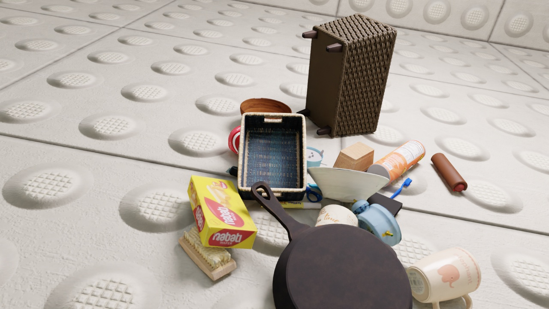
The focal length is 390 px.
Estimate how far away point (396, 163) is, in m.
0.994
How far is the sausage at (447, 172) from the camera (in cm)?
103.9
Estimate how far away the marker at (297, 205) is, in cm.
85.5
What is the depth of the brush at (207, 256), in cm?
69.6
